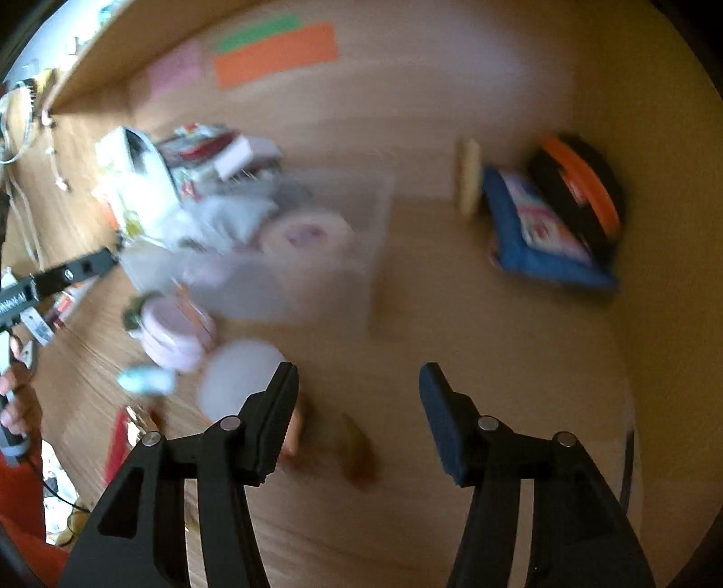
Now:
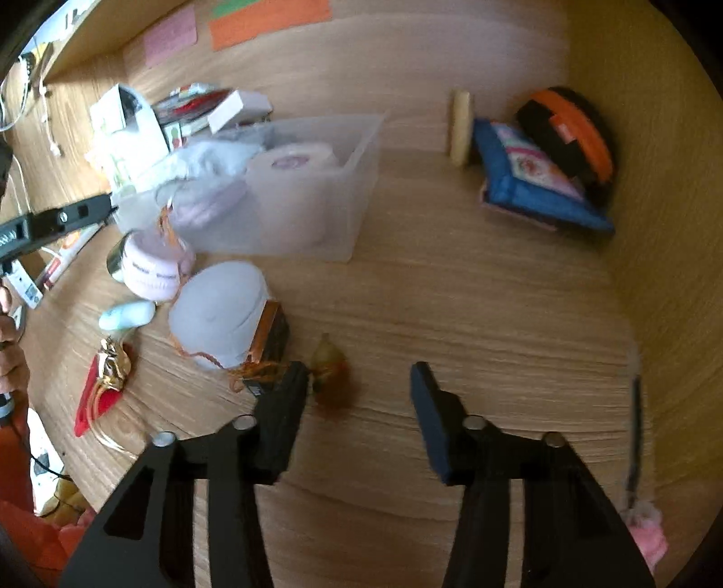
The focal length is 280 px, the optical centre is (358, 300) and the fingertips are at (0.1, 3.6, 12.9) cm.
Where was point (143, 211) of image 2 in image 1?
[157, 270]
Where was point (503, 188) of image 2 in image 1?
[513, 255]
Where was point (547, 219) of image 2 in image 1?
[555, 282]
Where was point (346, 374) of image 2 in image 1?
[367, 451]
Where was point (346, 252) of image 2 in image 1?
[363, 325]
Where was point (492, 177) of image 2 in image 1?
[502, 241]
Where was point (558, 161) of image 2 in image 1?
[566, 219]
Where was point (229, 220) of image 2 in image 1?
[245, 283]
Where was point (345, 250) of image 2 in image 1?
[363, 324]
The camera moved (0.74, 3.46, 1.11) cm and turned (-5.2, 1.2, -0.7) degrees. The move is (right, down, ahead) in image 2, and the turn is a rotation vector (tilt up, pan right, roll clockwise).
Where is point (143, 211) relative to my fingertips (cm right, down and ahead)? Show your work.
Same point in image 1: (157, 270)
Lens distortion: too large to triangulate
Depth by eye ≈ 19.0 cm
Right of the camera ≈ -19.6 cm
Down from the camera ≈ -8.2 cm
From the fingertips = (right, down, depth) − fingertips = (-19.6, -8.2, 19.0) − (0.1, 3.6, 12.9) = (-19.7, -11.8, 6.1) cm
Would closing now pinch that exact spot? no
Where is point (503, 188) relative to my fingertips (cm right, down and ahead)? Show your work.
Same point in image 1: (513, 255)
Lens distortion: too large to triangulate
Depth by eye ≈ 18.2 cm
Right of the camera ≈ 11.1 cm
Down from the camera ≈ -8.7 cm
From the fingertips = (right, down, depth) − fingertips = (11.1, -8.7, 18.2) − (0.1, 3.6, 12.9) = (11.0, -12.3, 5.3) cm
Would closing now pinch that exact spot? no
